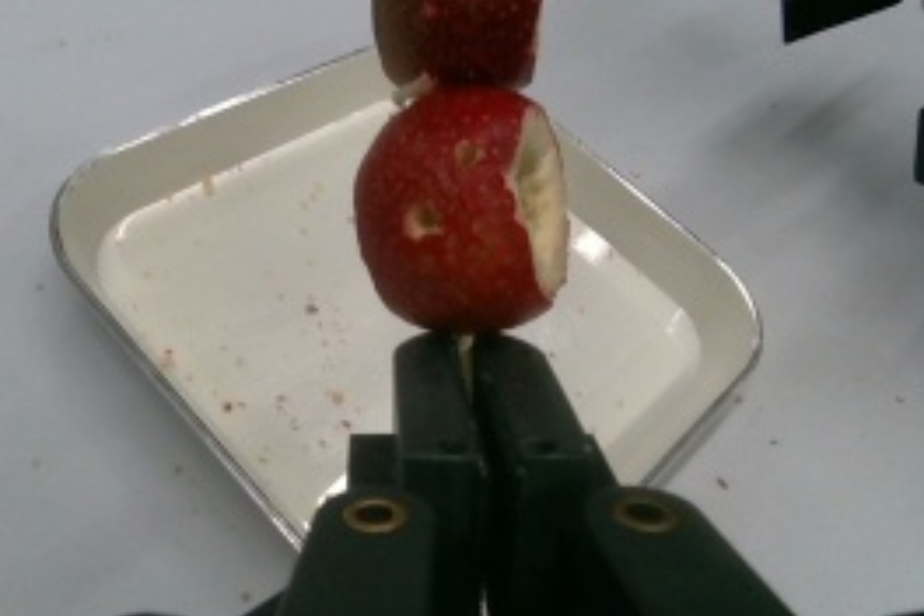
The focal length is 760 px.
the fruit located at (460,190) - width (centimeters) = 2.5
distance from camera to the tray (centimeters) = 20.7
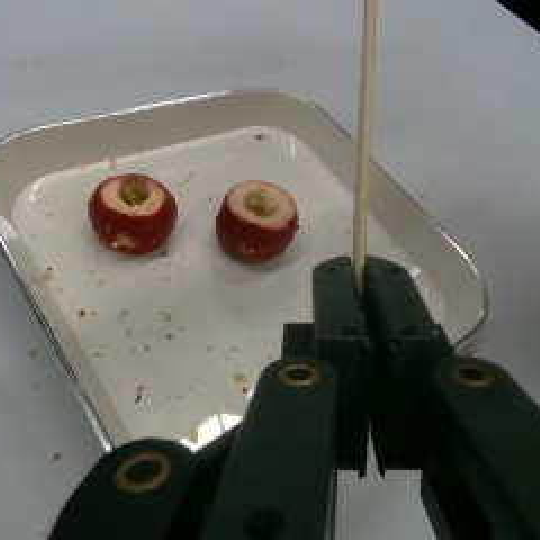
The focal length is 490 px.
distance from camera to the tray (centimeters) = 16.2
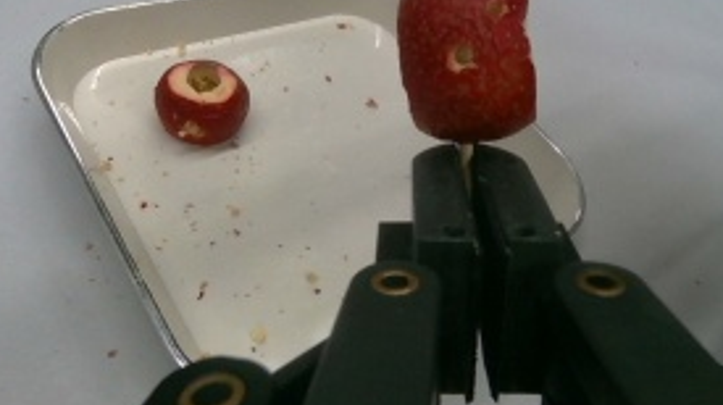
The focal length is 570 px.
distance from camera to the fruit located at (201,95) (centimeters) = 18.0
